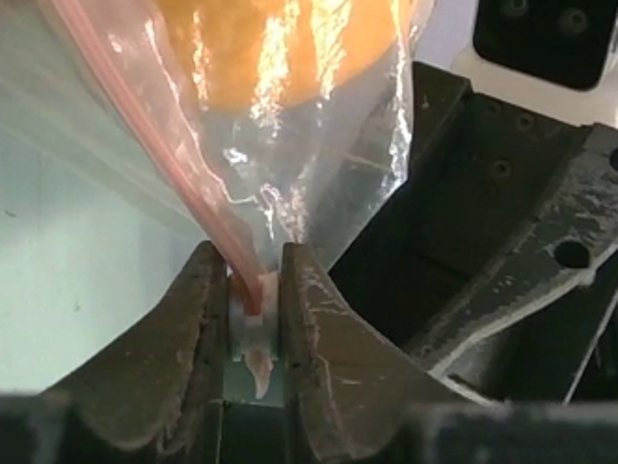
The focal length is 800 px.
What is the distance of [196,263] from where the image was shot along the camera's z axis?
5.08 inches

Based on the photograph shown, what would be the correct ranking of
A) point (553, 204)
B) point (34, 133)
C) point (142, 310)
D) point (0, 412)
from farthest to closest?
1. point (142, 310)
2. point (34, 133)
3. point (553, 204)
4. point (0, 412)

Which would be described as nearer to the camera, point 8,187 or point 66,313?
point 8,187

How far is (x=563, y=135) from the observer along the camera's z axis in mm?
221

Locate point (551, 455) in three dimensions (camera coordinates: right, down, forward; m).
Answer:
(0.010, 0.009, 0.035)

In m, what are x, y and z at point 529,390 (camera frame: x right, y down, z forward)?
(0.055, 0.039, 0.208)

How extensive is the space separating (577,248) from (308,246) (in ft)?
0.275

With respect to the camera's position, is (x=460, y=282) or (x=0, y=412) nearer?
(x=0, y=412)

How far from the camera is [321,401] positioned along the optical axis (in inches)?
3.15

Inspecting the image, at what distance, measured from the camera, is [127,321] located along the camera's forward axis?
1.126 feet

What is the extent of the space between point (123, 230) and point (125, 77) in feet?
0.750

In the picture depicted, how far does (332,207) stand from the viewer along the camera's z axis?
0.151m

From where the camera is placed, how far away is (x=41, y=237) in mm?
253

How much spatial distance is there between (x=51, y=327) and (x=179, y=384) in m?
0.194

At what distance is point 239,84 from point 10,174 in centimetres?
13.0

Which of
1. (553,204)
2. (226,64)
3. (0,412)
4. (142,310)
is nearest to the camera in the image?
(0,412)

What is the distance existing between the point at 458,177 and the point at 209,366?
0.139m

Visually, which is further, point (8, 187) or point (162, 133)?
point (8, 187)

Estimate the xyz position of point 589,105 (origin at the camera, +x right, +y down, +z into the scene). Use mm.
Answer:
(83, -38, 241)

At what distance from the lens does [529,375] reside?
0.680 ft

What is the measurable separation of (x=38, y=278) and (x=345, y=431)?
203mm

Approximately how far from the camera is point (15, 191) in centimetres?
23.3

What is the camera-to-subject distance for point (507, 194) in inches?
8.69
